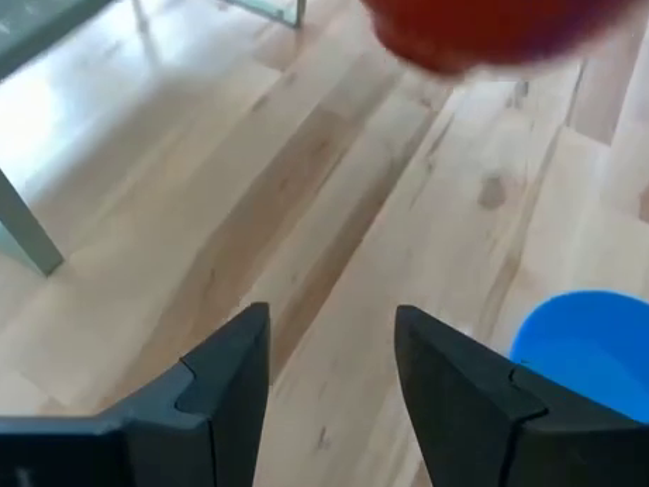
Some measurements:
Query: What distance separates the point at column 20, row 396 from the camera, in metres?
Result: About 0.238 metres.
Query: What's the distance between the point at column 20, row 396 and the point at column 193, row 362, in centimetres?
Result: About 23.0 centimetres.
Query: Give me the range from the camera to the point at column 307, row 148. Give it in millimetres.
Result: About 350 millimetres.
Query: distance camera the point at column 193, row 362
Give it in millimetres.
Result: About 72 millimetres.
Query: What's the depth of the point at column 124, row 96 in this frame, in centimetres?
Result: About 35.8 centimetres.
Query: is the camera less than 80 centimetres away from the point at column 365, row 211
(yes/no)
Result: Yes.
